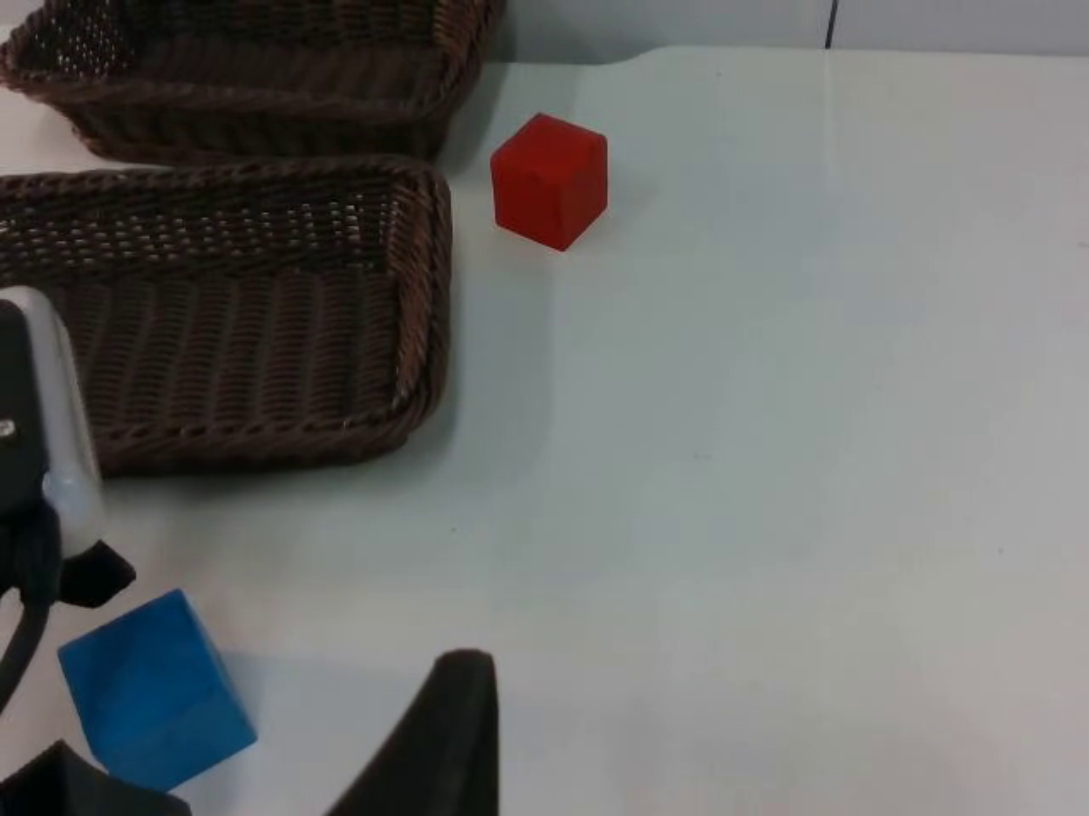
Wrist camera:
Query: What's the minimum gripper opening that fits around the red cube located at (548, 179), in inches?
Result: 2.9 inches.
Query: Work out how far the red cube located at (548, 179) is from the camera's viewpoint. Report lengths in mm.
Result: 559 millimeters.
